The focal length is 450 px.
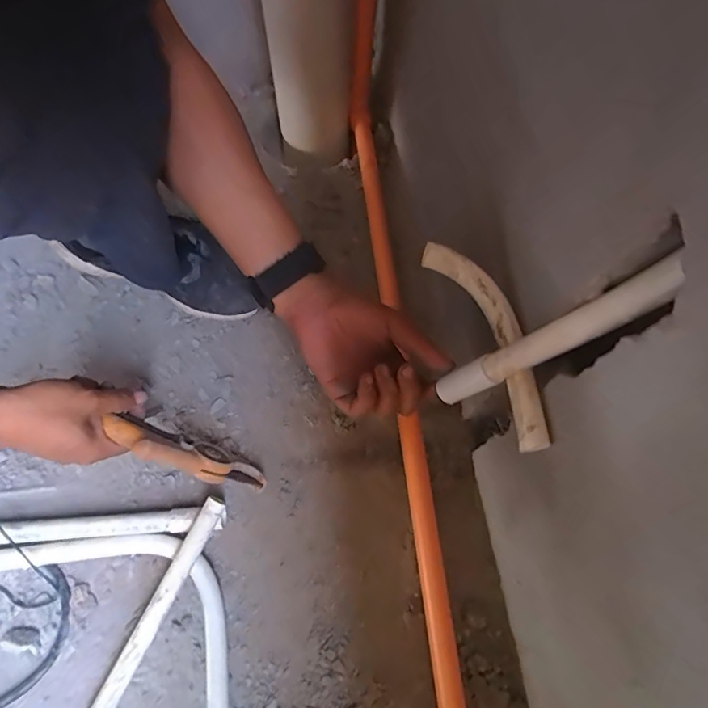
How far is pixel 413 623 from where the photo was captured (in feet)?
1.468

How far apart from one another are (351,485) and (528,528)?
20.0 cm

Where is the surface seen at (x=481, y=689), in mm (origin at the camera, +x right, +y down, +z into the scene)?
(120, 317, 423)

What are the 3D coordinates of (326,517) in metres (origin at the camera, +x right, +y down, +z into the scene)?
(-0.030, 0.180, 0.496)

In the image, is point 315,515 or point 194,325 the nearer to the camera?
point 315,515

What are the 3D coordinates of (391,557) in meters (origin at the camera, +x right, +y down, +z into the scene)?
(0.040, 0.216, 0.476)

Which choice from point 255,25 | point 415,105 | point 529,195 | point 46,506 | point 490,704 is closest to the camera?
point 529,195

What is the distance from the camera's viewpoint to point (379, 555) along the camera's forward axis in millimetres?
478

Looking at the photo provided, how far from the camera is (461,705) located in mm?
408

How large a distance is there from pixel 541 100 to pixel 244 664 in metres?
0.525

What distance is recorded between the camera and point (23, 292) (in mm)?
598

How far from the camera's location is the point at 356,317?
385mm

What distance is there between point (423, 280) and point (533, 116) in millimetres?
331

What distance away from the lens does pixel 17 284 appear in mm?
603

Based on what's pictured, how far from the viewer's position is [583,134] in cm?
23.5

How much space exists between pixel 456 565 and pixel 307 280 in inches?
13.50

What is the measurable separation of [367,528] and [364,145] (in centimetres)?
53.3

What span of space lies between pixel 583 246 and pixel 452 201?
26.4 cm

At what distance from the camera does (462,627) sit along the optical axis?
45.1 cm

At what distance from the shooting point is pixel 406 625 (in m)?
0.447

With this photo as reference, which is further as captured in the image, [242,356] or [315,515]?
[242,356]

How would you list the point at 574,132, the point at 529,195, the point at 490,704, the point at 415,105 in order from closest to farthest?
the point at 574,132 < the point at 529,195 < the point at 490,704 < the point at 415,105

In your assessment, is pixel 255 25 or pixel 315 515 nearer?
pixel 315 515
